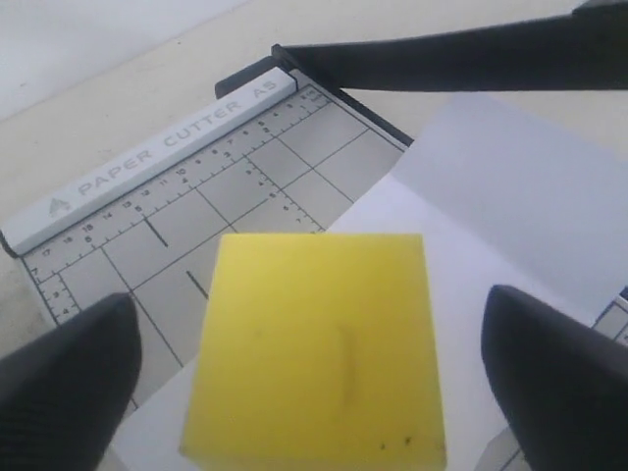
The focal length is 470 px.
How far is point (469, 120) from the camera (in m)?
0.227
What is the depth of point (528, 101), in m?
0.303
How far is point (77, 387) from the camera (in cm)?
9.5
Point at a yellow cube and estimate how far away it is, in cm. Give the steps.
Location: (317, 377)
Edge pixels: (199, 352), (435, 352)
Span in pixels = 435 - 199 = 236 px
Real span: about 5.9 cm
Depth = focal length * real span / span in pixels = 470 * 5.9 / 236 = 11.8 cm
